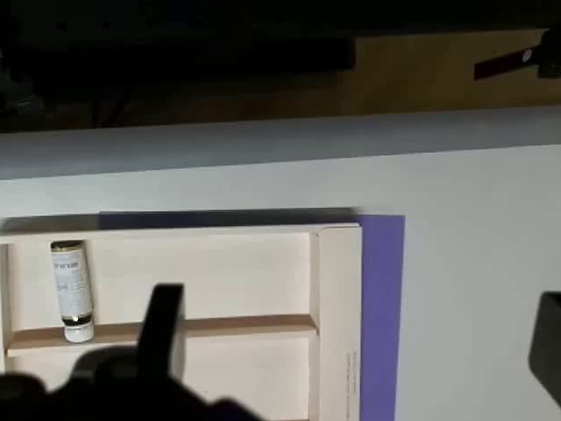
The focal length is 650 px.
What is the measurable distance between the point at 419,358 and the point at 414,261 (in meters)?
0.083

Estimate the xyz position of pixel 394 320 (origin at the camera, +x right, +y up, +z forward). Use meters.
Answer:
(0.092, -0.089, 0.530)

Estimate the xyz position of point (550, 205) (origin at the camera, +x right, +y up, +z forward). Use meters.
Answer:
(0.223, 0.004, 0.554)

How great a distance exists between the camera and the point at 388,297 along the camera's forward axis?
526 mm

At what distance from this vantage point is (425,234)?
531 mm

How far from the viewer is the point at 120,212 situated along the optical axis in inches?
18.90

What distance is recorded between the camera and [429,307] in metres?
0.540

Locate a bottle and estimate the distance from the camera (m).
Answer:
(72, 284), 0.460 m

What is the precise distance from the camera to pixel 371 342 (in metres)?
0.525

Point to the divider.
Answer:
(252, 334)

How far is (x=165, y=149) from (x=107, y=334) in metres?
0.146

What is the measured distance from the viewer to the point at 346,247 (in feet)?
1.651

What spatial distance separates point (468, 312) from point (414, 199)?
10.8 centimetres

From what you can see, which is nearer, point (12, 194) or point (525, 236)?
point (12, 194)

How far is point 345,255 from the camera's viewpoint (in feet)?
1.653

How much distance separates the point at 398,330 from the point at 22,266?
0.298 m

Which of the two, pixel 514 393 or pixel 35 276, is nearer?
pixel 35 276

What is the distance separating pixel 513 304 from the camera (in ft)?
1.828
